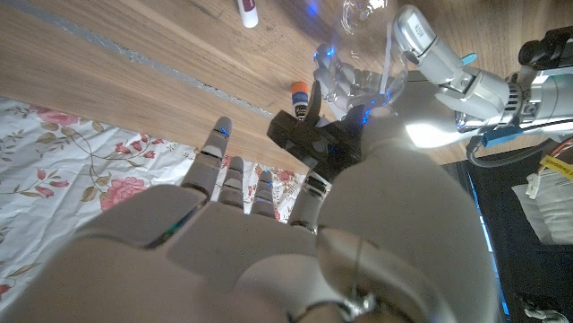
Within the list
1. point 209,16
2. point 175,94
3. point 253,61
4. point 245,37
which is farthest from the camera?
point 175,94

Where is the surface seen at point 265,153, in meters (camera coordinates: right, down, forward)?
(-0.075, -0.042, 0.612)

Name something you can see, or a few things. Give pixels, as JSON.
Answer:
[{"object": "black sprayer", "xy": [308, 135]}]

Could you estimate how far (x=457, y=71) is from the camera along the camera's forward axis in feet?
0.471

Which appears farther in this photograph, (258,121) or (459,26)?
(258,121)

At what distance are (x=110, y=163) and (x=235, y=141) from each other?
269mm

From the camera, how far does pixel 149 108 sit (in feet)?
1.257

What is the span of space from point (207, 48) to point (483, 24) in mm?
341

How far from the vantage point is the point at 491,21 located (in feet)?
0.777

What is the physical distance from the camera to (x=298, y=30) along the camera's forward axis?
241 millimetres

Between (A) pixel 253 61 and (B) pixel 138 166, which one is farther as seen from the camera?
(B) pixel 138 166

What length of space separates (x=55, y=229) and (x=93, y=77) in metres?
0.266

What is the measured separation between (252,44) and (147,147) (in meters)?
0.385

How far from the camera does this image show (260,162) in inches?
27.16

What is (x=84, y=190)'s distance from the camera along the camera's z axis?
0.397 m

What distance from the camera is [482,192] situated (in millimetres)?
1556

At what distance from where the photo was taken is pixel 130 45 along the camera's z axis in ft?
0.840

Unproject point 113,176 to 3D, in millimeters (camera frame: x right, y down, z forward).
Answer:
(-380, 15, 430)
